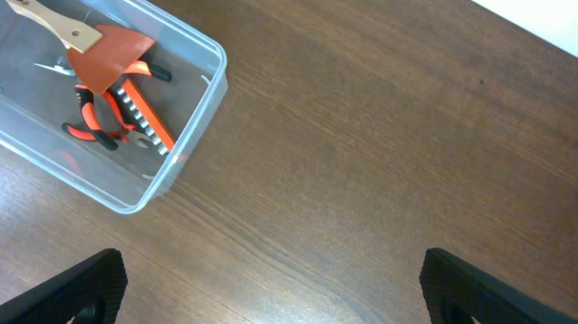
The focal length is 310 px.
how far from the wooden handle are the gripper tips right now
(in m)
0.405 metres
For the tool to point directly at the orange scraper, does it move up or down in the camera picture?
up
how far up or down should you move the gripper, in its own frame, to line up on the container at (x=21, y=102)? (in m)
0.036 metres down
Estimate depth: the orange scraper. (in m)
0.372 metres
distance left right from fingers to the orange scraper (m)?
0.198 metres left
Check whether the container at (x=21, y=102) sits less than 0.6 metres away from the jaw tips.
yes
